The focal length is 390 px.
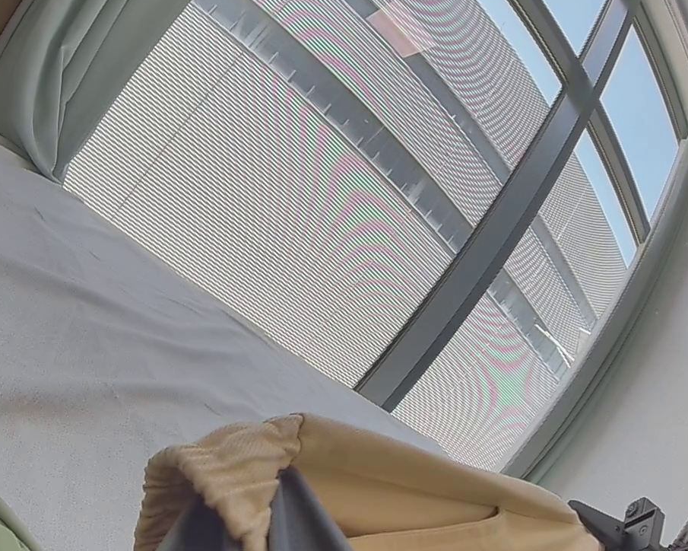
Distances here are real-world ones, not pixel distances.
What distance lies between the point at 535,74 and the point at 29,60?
178.5 cm

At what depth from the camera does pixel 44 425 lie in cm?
19.5

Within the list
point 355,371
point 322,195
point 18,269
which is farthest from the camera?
point 355,371

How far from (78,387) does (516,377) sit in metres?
1.832

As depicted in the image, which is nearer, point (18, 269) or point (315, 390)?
point (18, 269)

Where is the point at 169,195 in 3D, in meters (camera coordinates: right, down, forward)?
(-0.467, -0.218, 0.983)

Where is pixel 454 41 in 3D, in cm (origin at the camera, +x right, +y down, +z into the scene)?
(43.6, -82.9, 130.9)

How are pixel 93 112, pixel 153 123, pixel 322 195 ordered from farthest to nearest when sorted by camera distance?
pixel 322 195 > pixel 153 123 > pixel 93 112

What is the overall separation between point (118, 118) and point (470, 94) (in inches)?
47.83

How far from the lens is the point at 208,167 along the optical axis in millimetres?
1013

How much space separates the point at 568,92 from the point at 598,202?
529mm

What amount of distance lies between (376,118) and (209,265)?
0.707 metres

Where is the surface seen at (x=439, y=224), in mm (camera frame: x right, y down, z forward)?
(357, -183, 1471)

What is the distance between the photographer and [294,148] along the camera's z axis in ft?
3.678

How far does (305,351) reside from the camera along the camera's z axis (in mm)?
1358

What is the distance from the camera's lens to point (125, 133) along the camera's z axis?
875mm

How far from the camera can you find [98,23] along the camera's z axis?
2.145ft

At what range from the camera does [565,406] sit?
184.8 centimetres

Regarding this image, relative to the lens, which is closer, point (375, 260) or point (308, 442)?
point (308, 442)

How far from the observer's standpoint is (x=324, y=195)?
3.978 ft

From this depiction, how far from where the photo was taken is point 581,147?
1.655 meters

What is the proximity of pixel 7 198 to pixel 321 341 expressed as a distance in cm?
108.1

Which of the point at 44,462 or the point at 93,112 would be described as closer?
the point at 44,462
